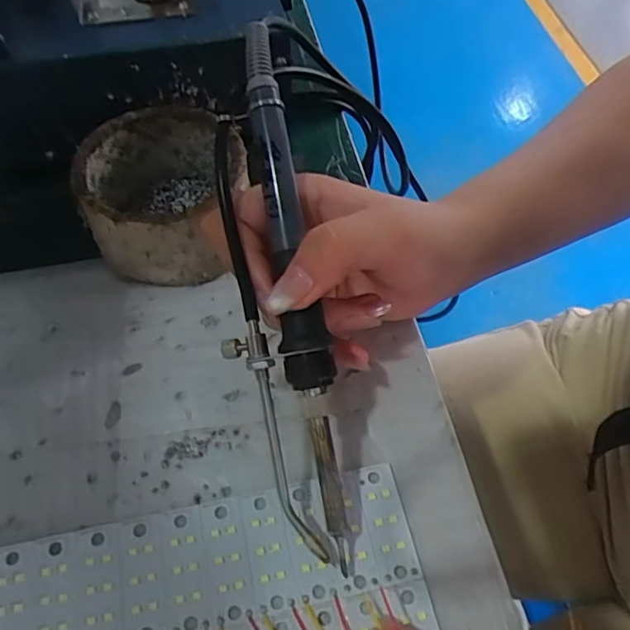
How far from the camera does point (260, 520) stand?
22.8 cm

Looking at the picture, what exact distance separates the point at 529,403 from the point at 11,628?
33.4cm

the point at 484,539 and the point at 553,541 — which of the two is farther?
the point at 553,541

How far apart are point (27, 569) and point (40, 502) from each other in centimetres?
2.5

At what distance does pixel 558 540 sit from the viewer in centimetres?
37.8

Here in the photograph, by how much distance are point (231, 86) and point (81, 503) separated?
0.732ft

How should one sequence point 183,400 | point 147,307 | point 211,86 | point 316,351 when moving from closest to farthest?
point 316,351 → point 183,400 → point 147,307 → point 211,86

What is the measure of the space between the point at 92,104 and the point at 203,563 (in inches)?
9.42

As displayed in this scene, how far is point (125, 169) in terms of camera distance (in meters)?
0.309

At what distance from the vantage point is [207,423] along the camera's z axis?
9.92 inches

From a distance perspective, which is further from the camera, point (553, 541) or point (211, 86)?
point (553, 541)

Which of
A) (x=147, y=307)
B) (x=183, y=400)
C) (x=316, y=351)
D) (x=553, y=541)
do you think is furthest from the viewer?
(x=553, y=541)

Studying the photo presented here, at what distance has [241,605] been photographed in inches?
8.36

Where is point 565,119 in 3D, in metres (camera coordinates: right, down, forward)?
(0.141, -0.110, 0.320)

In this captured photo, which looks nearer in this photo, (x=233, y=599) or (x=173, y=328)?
(x=233, y=599)

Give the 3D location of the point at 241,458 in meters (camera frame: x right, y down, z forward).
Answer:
(-0.032, 0.061, 0.244)

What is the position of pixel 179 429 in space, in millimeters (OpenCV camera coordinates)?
(-59, 50, 250)

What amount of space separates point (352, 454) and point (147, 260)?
132 mm

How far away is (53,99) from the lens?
0.300 meters

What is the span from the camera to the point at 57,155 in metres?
0.327

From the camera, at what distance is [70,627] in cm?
20.6

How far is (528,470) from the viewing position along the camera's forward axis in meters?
0.389

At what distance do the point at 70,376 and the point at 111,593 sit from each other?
96mm
